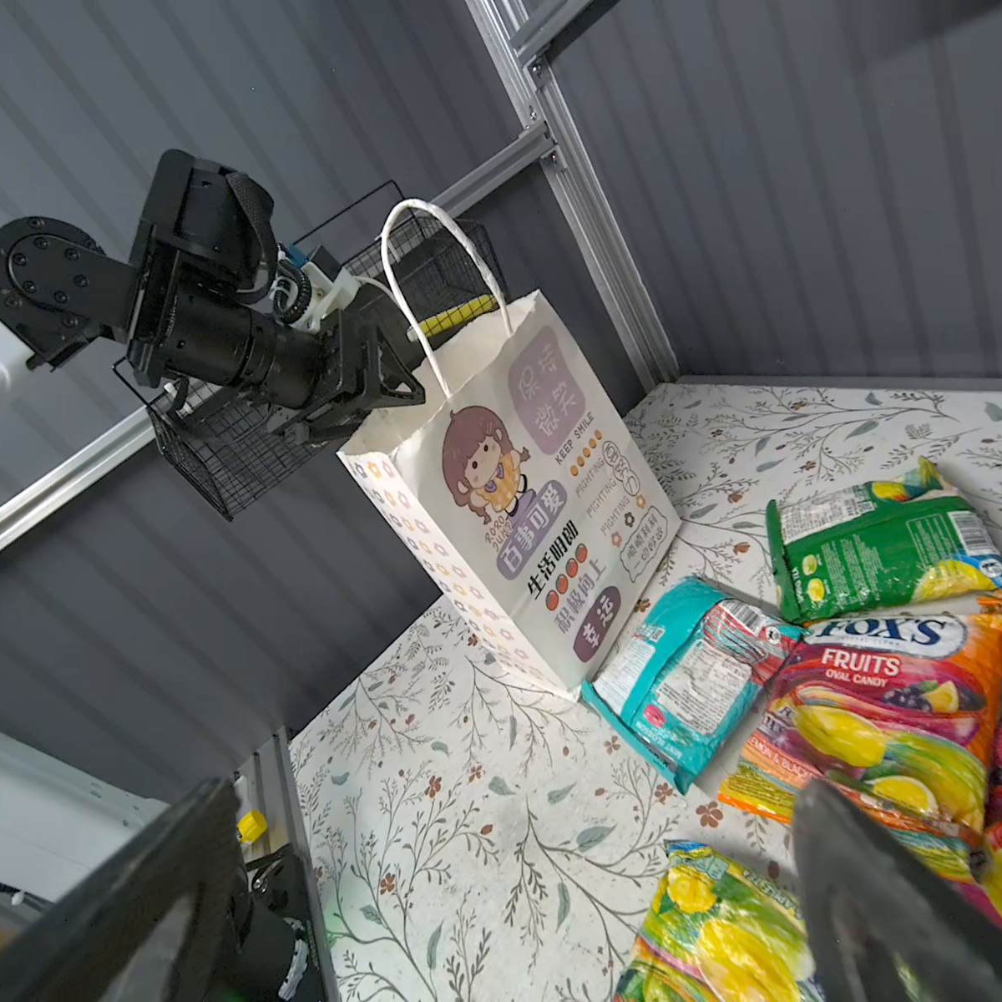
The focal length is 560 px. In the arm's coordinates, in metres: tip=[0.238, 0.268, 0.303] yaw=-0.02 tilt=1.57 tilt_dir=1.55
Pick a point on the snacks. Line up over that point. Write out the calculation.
Snacks: at (698, 677)
Spot straight below the gripper: below the picture
Offset right in the picture ≈ 0.018 m
Offset up in the picture ≈ 0.246 m
Picture right, in the arm's axes = (cos(yaw), sin(yaw)) = (cos(-0.02), sin(-0.02)) = (1.000, -0.020)
Picture up, in the arm's axes = (-sin(yaw), cos(yaw)) = (0.020, 1.000)
Move = offset right · picture right + offset up · picture up = 0.018 · (1.000, -0.020) + 0.246 · (0.020, 1.000) = (0.023, 0.246) m
Target = tip + move = (0.238, 0.268) + (0.023, 0.246) = (0.261, 0.514) m
Length of the move = √(0.023² + 0.246²) = 0.247 m
Already lined up (within 0.02 m)? 0.247 ≥ 0.02, so no
